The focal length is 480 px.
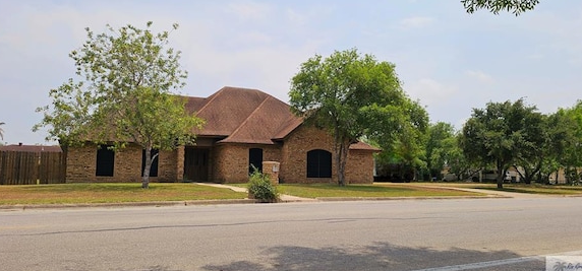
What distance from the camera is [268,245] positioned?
773 centimetres

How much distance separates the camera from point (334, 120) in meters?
28.6

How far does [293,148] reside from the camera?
99.2ft

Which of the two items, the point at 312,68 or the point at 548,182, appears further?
the point at 548,182

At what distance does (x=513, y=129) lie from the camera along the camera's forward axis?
3265 cm

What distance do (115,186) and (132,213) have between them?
37.9 ft

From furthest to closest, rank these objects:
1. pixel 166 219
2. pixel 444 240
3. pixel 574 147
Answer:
pixel 574 147 → pixel 166 219 → pixel 444 240

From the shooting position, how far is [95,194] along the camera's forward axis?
60.4 feet

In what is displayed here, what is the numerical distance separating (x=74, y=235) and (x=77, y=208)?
650cm

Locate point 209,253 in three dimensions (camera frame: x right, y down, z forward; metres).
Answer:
(-1.20, 1.74, 7.00)

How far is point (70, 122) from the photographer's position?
21.7 metres

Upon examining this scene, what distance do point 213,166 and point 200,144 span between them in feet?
7.19

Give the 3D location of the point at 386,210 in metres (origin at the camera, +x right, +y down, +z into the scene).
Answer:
(2.80, 2.22, 13.98)

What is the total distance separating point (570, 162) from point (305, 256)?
141 ft

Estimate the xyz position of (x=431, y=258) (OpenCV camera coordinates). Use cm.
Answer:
(206, 180, 694)

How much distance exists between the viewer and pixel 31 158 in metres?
25.7

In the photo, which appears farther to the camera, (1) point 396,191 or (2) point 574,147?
(2) point 574,147

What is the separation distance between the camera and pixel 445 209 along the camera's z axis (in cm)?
1485

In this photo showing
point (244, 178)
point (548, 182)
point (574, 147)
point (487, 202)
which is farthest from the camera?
point (548, 182)

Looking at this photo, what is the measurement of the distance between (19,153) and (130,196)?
1184cm

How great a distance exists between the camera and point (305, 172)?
30.8 metres

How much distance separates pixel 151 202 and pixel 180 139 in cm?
743

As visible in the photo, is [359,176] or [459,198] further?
[359,176]
